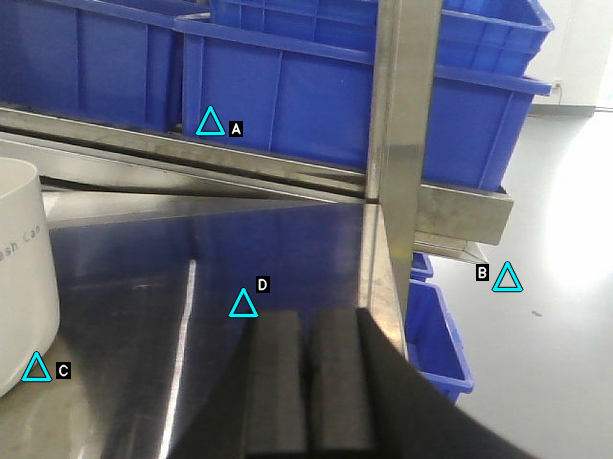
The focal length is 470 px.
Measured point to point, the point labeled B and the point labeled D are 190.6 cm apart.
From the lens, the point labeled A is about 62.0 cm away.
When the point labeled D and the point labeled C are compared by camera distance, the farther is the point labeled D.
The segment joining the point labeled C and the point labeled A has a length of 39.3 cm.
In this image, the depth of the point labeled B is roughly 203.5 cm.
